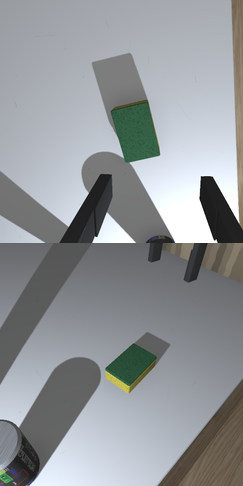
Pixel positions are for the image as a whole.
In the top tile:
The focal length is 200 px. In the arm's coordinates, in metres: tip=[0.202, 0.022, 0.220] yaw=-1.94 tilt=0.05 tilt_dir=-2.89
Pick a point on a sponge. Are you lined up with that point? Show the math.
Sponge: pixel (135, 131)
Going straight down, the gripper lands at: (153, 113)
Offset right in the picture: about -0.031 m
Offset up in the picture: about -0.025 m
Picture right, in the arm's axes = (cos(yaw), sin(yaw)) = (cos(-1.94), sin(-1.94)) = (-0.361, -0.933)
Picture up, in the arm's axes = (-sin(yaw), cos(yaw)) = (0.933, -0.361)
Move = offset right * picture right + offset up * picture up = -0.031 * (-0.361, -0.933) + (-0.025) * (0.933, -0.361) = (-0.012, 0.038) m
Target = tip + move = (0.202, 0.022) + (-0.012, 0.038) = (0.190, 0.060) m
Length of the move = sqrt((-0.012)^2 + 0.038^2) = 0.040 m
Lined up (within 0.02 m)? 0.040 >= 0.02, so no
